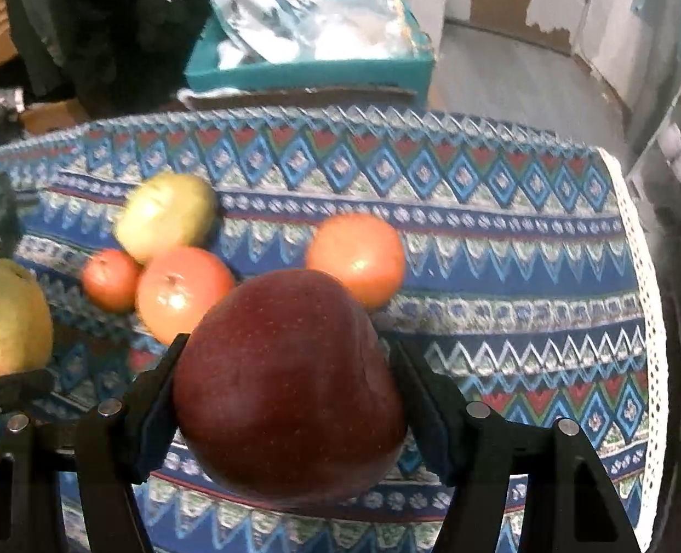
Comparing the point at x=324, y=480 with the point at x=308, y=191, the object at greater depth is the point at x=308, y=191.
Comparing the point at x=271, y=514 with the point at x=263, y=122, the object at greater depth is the point at x=263, y=122.
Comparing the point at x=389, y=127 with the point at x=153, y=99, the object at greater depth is the point at x=153, y=99.
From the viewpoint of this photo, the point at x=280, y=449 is 0.071 metres away.
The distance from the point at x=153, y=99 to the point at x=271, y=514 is 0.936 metres.
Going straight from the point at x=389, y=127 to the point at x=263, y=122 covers 0.114 metres.
